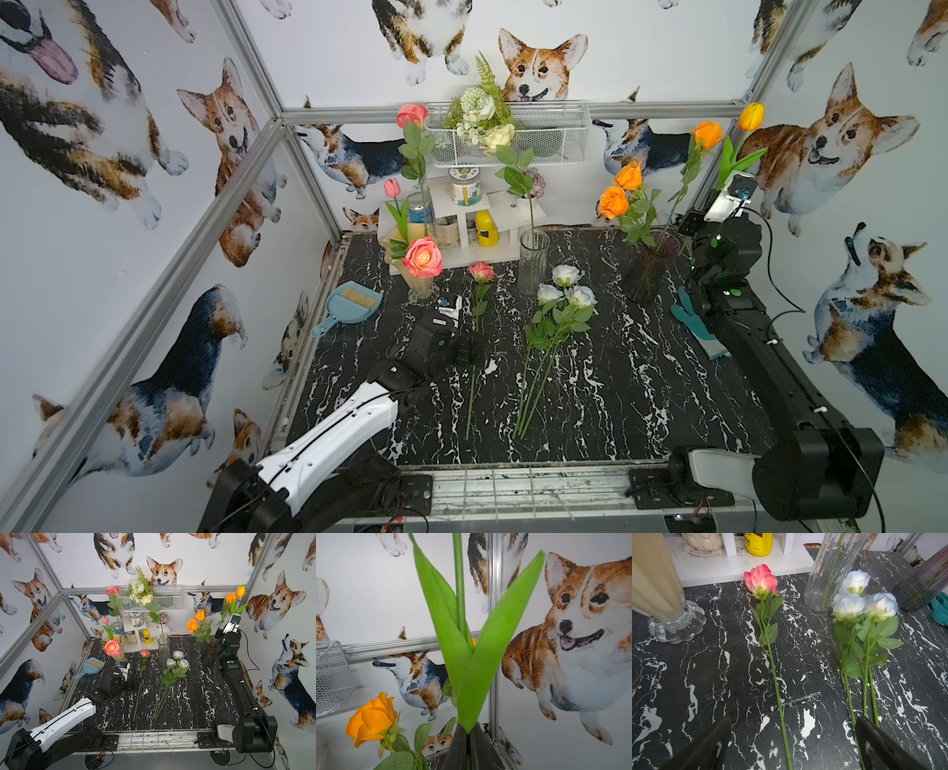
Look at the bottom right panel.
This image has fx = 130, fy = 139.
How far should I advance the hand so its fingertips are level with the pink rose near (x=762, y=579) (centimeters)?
25.1
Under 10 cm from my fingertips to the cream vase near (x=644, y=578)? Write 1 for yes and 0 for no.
0
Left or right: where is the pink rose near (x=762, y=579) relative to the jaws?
left
